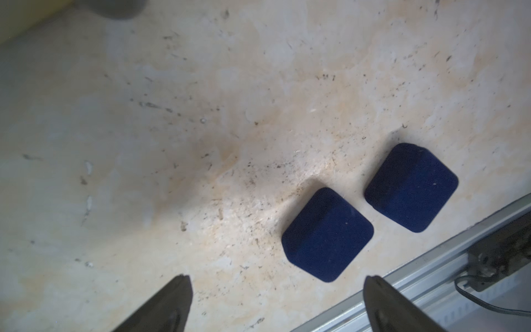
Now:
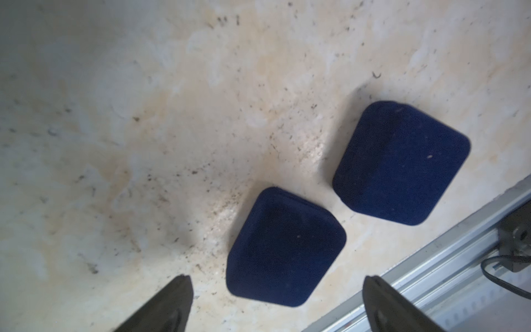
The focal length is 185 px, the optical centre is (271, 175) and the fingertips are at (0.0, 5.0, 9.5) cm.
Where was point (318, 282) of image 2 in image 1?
[345, 267]
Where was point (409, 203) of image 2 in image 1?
[417, 214]
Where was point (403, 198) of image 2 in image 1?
[415, 209]
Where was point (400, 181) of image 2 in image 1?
[414, 196]
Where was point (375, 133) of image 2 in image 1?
[402, 162]
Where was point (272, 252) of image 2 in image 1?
[326, 231]
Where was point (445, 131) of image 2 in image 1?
[445, 169]
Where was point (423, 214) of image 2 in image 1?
[424, 225]
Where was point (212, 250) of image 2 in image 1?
[271, 229]
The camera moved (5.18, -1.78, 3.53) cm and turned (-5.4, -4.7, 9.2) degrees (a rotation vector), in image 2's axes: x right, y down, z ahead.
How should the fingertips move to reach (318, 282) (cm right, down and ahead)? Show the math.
Same point in image 1: (345, 267)
Lens distortion: small
Corrected for the turn = (345, 267) rotated by (5.4, 4.7, -9.2) degrees = (373, 235)
Parallax in x = 373 - 318 = 55 px
Pixels from centre = 373 - 271 = 102 px
Depth = (focal length * move right - pixels from centre * move ahead) / parallax = (185 * 5.18 - 102 * 3.53) / 55 = (958.3 - 360.06) / 55 = 598.24 / 55 = 10.9 cm
Right of the camera ~ 2.7 cm
Down from the camera ~ 5.9 cm
Offset = (right, down, depth) - fingertips = (2.7, 5.9, 10.9) - (0.0, 5.0, 9.5) = (2.7, 0.9, 1.4) cm
Would closing now pinch that exact spot? maybe
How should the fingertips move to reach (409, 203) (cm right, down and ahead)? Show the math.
Same point in image 1: (417, 214)
Lens distortion: small
Corrected for the turn = (417, 214) rotated by (5.4, 4.7, -9.2) degrees = (445, 172)
Parallax in x = 445 - 409 = 36 px
Pixels from centre = 445 - 271 = 174 px
Depth = (focal length * move right - pixels from centre * move ahead) / parallax = (185 * 5.18 - 174 * 3.53) / 36 = (958.3 - 614.22) / 36 = 344.08 / 36 = 9.6 cm
Right of the camera ~ 7.1 cm
Down from the camera ~ 1.3 cm
Offset = (right, down, depth) - fingertips = (7.1, 1.3, 9.6) - (0.0, 5.0, 9.5) = (7.1, -3.7, 0.1) cm
Would closing now pinch that exact spot? no
